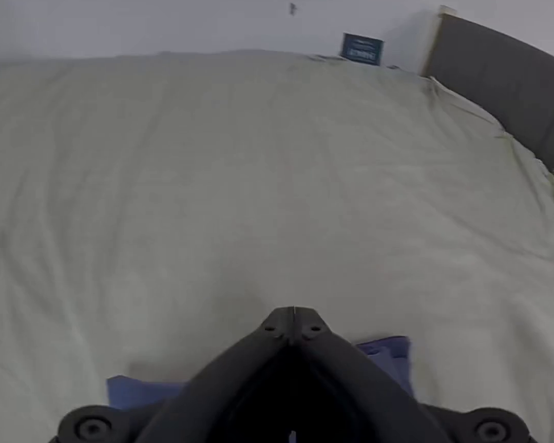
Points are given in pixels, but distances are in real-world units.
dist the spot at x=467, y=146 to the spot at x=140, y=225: 0.674 m.
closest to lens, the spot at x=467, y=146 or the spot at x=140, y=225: The spot at x=140, y=225.
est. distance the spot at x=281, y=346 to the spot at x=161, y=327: 0.203 m.
